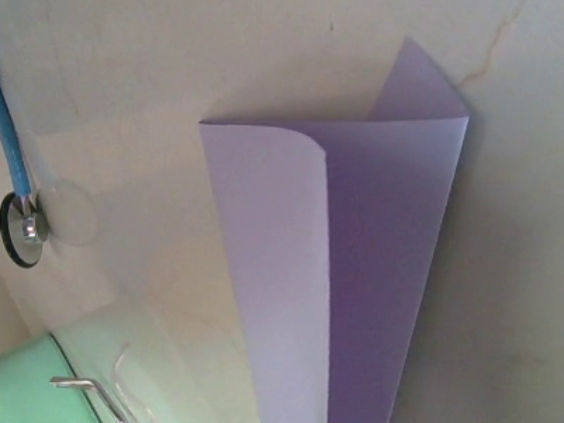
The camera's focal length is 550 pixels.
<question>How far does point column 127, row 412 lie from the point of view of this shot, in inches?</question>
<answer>It's roughly 14.8 in from the lens.</answer>
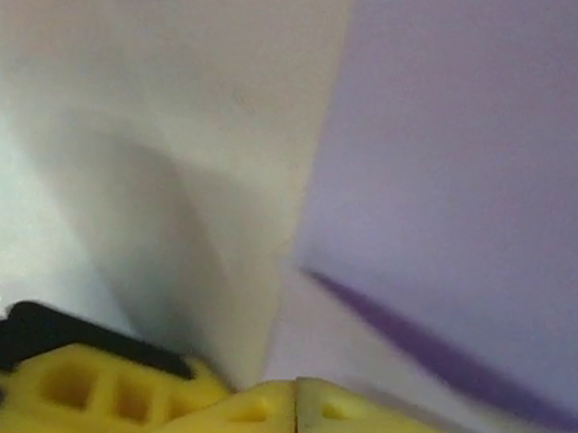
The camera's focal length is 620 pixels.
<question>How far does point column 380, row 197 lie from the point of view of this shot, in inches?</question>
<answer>It's roughly 3.8 in from the lens.</answer>
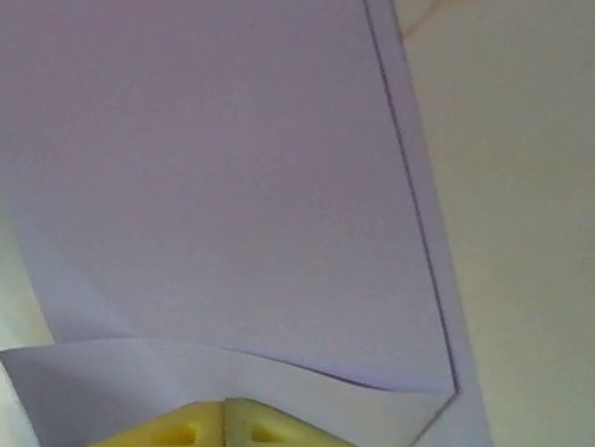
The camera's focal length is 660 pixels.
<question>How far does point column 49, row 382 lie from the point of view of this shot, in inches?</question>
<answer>It's roughly 4.8 in from the lens.</answer>
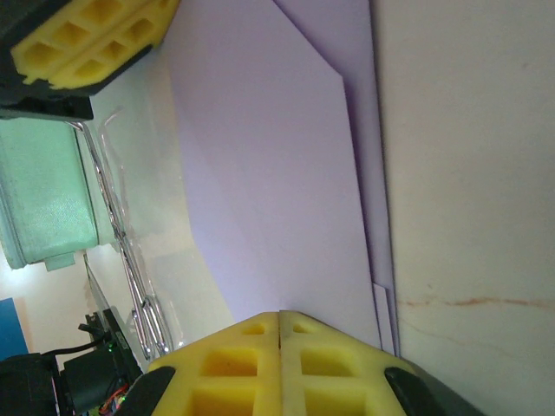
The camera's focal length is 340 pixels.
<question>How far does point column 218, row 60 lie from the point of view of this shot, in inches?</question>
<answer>It's roughly 3.9 in from the lens.</answer>
